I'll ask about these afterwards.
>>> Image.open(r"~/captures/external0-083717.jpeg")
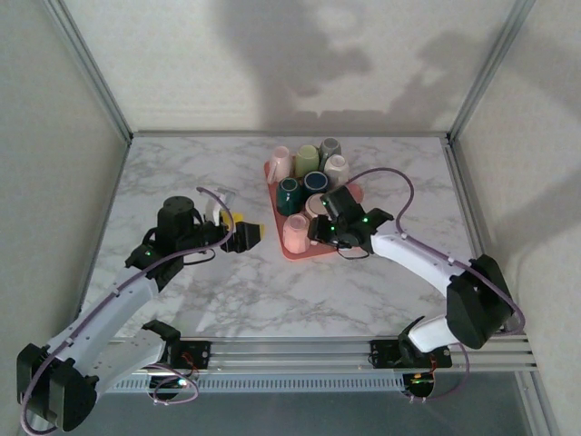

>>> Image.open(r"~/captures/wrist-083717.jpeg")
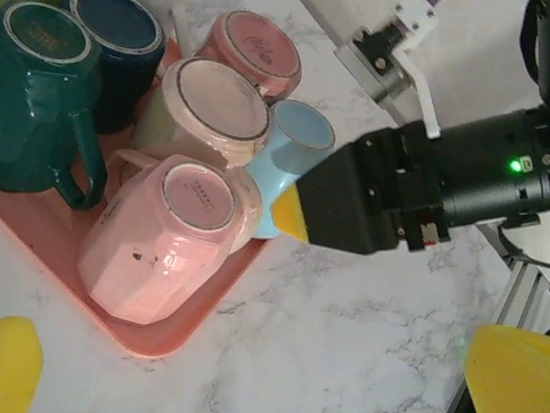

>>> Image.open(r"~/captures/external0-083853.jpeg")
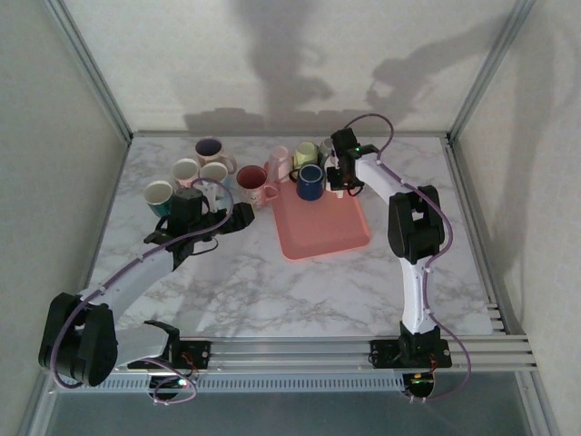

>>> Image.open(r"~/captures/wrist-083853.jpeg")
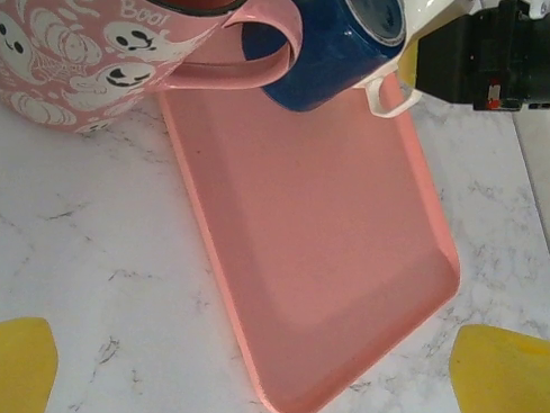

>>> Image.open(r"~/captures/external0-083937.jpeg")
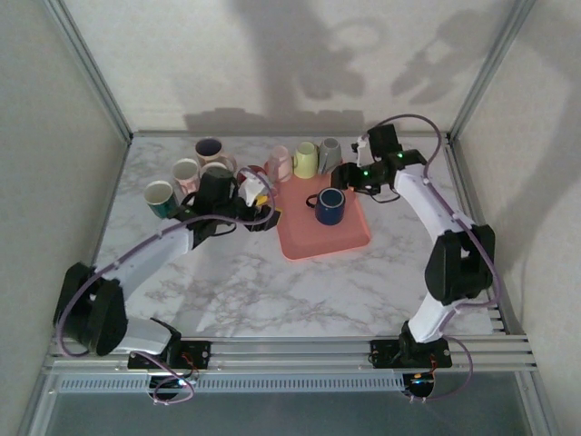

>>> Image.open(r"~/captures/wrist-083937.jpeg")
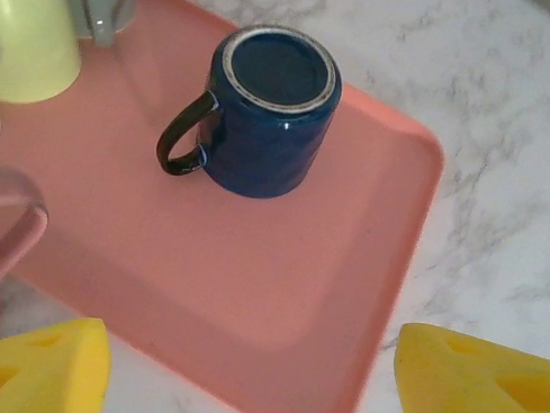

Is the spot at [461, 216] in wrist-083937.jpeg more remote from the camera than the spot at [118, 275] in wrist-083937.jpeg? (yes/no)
Yes
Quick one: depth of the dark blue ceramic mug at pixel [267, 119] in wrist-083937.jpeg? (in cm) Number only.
25
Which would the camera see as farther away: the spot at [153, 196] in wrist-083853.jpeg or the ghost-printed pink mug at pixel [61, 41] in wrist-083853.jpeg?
spot at [153, 196] in wrist-083853.jpeg
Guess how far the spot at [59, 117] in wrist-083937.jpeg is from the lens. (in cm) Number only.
31
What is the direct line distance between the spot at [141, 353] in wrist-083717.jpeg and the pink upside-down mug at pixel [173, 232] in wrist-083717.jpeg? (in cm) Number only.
11
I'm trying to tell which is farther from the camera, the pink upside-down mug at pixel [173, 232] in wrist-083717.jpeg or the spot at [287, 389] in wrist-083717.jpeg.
spot at [287, 389] in wrist-083717.jpeg
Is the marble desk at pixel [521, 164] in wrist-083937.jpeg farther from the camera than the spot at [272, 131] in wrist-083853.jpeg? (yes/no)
Yes
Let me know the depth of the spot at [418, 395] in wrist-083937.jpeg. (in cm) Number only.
8
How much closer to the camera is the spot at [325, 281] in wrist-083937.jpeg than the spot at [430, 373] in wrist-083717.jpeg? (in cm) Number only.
16
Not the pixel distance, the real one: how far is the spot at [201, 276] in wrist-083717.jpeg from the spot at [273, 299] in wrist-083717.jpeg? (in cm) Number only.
15
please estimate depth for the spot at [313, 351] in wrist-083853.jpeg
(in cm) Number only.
30
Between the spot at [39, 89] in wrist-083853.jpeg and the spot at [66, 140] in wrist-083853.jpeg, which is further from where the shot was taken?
spot at [66, 140] in wrist-083853.jpeg
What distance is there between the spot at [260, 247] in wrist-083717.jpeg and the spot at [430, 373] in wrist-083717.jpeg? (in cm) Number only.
23
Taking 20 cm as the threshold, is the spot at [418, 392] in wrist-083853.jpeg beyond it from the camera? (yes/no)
Yes
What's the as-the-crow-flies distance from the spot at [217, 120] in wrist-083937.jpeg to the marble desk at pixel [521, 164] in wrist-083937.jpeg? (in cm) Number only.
29
